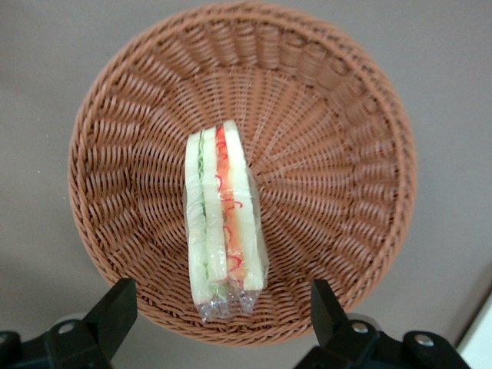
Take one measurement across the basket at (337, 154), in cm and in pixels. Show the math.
Actual size ≈ 29.1 cm
Opposite edges: (90, 256), (393, 90)
Size in the image = √((393 - 90)² + (256 - 90)²) = 345 px
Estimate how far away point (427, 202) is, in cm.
30.6
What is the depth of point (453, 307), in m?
0.324
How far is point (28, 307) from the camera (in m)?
0.330
